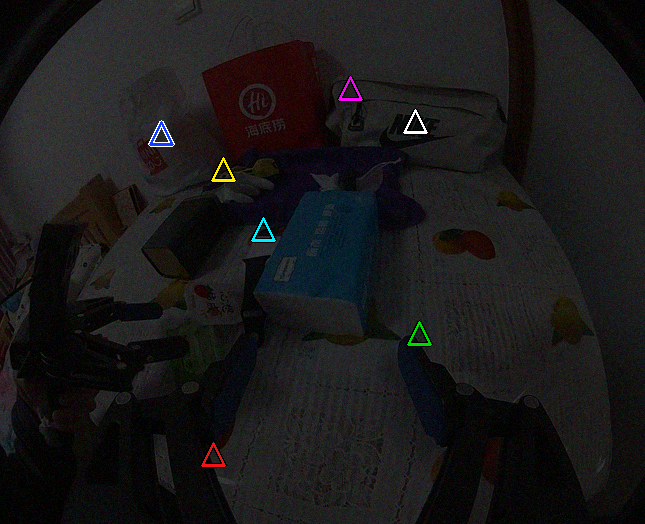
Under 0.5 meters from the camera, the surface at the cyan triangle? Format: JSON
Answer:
{"answer": true}
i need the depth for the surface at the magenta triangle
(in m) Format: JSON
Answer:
{"answer_m": 0.383}
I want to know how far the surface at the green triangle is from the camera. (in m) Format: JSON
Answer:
{"answer_m": 0.208}
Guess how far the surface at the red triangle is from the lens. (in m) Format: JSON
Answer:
{"answer_m": 0.154}
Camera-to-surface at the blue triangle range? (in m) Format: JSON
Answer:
{"answer_m": 0.390}
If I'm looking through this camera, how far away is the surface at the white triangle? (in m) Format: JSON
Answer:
{"answer_m": 0.367}
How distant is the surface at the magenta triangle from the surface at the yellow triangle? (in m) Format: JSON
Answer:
{"answer_m": 0.359}
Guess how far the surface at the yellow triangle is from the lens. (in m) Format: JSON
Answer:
{"answer_m": 0.543}
